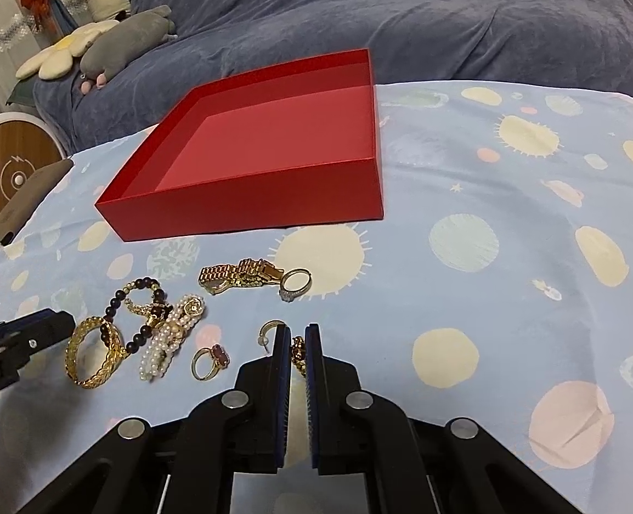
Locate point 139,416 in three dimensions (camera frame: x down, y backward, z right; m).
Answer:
(0.098, -0.168, -0.105)

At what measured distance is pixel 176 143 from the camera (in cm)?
36.7

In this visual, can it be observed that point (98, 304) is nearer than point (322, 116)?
Yes

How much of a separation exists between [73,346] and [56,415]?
59 millimetres

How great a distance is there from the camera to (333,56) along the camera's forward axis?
13.72 inches

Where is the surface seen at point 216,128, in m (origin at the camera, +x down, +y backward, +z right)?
(-0.163, -0.394, -0.125)

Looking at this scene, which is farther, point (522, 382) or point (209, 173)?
point (209, 173)

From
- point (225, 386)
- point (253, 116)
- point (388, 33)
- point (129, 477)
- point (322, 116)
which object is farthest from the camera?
point (388, 33)

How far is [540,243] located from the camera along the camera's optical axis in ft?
0.602

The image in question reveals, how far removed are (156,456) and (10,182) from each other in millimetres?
1278

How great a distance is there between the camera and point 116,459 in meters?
0.054

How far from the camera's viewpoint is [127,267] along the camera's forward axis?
0.258 metres

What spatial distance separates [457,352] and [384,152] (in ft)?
0.598

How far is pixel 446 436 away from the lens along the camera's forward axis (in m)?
0.068

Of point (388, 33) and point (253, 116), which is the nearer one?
point (253, 116)

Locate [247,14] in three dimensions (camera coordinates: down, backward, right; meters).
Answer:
(-0.860, -0.956, -0.235)

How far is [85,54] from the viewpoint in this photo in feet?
2.872

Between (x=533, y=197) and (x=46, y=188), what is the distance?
669 millimetres

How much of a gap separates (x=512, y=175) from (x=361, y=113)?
0.559 feet

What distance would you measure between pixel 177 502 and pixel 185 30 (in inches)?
58.82

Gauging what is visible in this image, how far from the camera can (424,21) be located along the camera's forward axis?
0.617 meters

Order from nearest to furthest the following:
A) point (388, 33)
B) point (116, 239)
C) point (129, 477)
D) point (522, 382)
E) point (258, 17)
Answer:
point (129, 477), point (522, 382), point (116, 239), point (388, 33), point (258, 17)

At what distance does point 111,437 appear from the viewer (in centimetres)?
6.0
